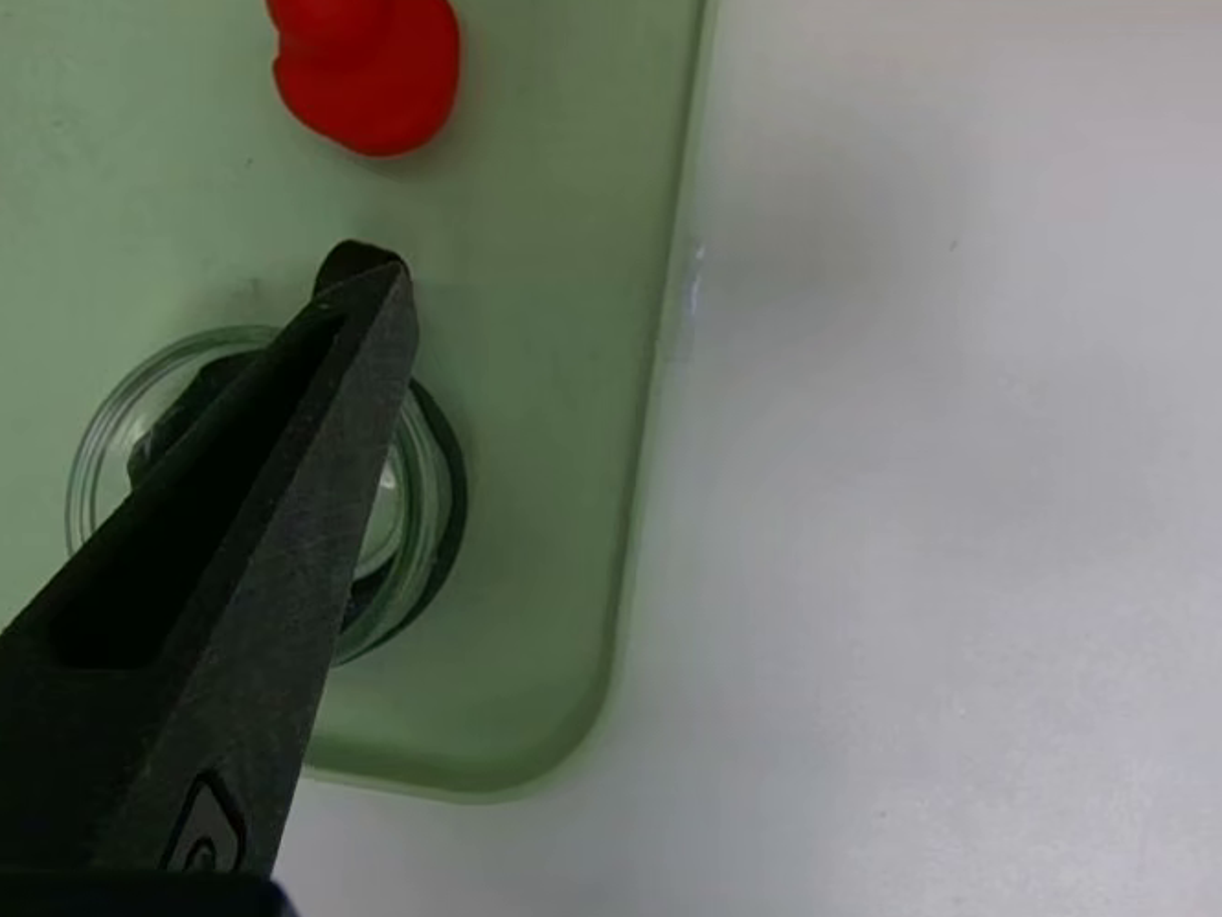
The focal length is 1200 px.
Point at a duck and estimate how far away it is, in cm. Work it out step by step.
Position in the image: (364, 48)
Opposite edges: (268, 12), (455, 93)
Size in pixels = √((455 − 268)² + (93 − 12)²) = 204 px
Actual size ≈ 4.5 cm
Depth = focal length × actual size ÷ size in pixels = 1200 × 4.5 ÷ 204 = 26.5 cm
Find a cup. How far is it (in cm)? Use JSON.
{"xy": [425, 486], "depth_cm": 25.4}
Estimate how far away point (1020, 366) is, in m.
0.297
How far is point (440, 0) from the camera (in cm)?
29.3
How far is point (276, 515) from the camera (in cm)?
8.4
